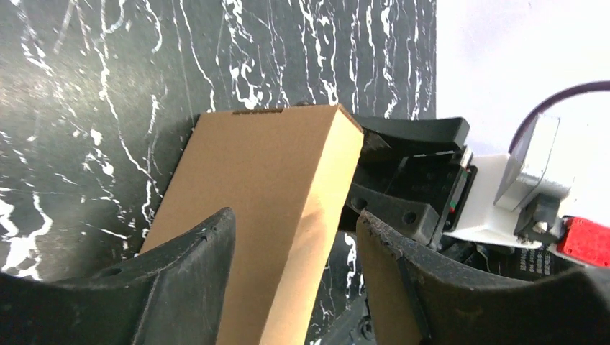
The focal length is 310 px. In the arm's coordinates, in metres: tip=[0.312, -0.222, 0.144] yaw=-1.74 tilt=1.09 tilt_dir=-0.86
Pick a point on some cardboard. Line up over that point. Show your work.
Cardboard: at (270, 159)
Spot straight below the gripper: (184, 190)
Gap right in the picture ≈ 0.017 m
Gap up in the picture ≈ 0.023 m
Picture right, in the arm's axes = (cos(yaw), sin(yaw)) = (cos(-1.74), sin(-1.74)) = (-0.168, -0.986)
Picture up, in the arm's axes = (-sin(yaw), cos(yaw)) = (0.986, -0.168)
Move = gap right × picture right + gap up × picture up = 0.017 × (-0.168, -0.986) + 0.023 × (0.986, -0.168) = (0.020, -0.021) m
Goal = tip + move = (0.312, -0.222) + (0.020, -0.021) = (0.332, -0.243) m
Length of the move = √(0.020² + (-0.021)²) = 0.029 m
Lined up to begin with (within 0.02 m)? 0.029 ≥ 0.02, so no
